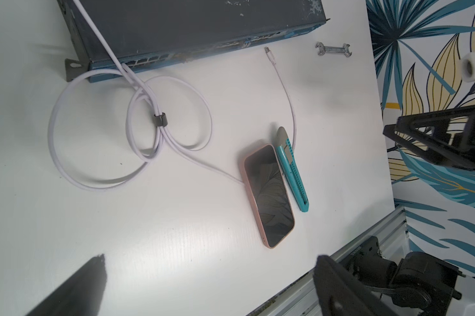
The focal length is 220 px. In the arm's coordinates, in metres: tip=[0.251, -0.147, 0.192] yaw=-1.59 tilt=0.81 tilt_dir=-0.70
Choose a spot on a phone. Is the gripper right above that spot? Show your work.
Phone: pixel (260, 168)
Spot straight below the gripper: (121, 209)
Offset right in the image ~ 0.204 m
Offset up in the image ~ 0.044 m
Image right, in the arm's axes = (cos(yaw), sin(yaw)) = (cos(-1.59), sin(-1.59)) = (-0.019, -1.000)
Image up, in the arm's axes = (-sin(yaw), cos(yaw)) = (1.000, -0.019)
Move = offset right * image right + offset up * image up = 0.204 * (-0.019, -1.000) + 0.044 * (1.000, -0.019) = (0.040, -0.205) m
New position = tip + move = (0.251, -0.147) + (0.040, -0.205) = (0.291, -0.352) m
Length of the move = sqrt(0.040**2 + (-0.205)**2) = 0.209 m
Lined up (within 0.02 m)? 0.209 >= 0.02, so no
